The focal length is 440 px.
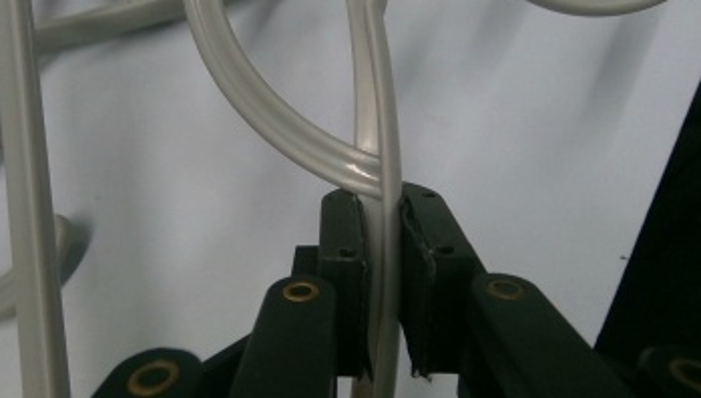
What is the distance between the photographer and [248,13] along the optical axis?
14.9 cm

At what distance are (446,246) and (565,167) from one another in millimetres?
80

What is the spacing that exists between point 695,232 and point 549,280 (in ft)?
0.34

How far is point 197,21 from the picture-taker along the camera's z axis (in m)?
0.10

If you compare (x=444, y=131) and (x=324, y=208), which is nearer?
(x=324, y=208)

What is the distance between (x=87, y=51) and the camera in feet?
0.48

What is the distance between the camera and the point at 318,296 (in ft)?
0.23

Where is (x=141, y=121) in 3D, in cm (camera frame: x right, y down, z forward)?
(-6.9, -2.6, 14.2)

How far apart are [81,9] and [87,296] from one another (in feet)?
0.33

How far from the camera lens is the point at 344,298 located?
0.08 metres

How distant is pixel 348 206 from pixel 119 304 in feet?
0.28

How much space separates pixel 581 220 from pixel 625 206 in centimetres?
1.4

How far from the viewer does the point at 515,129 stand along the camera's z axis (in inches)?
5.56

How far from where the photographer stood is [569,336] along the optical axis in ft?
0.20

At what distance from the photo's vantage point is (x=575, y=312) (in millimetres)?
131

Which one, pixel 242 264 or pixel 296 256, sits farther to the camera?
pixel 242 264

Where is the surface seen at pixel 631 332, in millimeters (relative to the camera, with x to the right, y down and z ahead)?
(111, 53, 176)

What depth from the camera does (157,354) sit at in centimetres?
6.0

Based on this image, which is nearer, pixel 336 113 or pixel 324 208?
pixel 324 208

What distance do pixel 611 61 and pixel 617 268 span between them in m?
0.07

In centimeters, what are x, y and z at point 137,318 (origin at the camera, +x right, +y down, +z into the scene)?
(-6.5, 3.7, 13.0)
